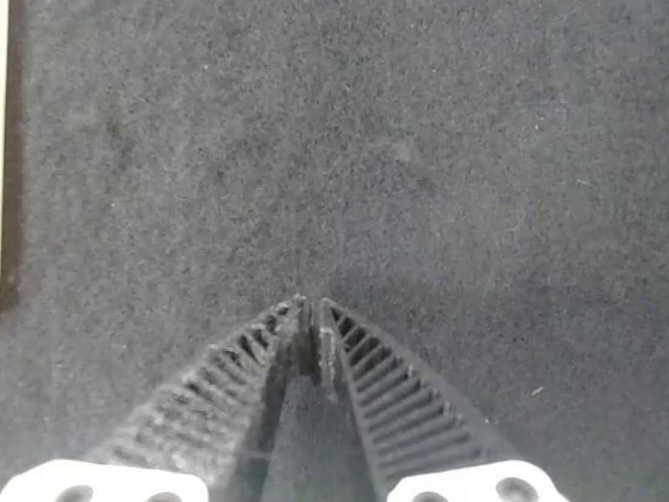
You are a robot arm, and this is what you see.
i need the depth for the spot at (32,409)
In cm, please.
Around 15.2 cm.
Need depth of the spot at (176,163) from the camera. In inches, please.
Around 6.0 in.
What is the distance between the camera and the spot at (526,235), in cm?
Around 15.1 cm.
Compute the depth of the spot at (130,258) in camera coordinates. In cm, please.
Around 15.3 cm.
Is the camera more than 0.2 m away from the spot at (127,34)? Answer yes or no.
No.
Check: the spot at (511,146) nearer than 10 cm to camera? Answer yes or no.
No.
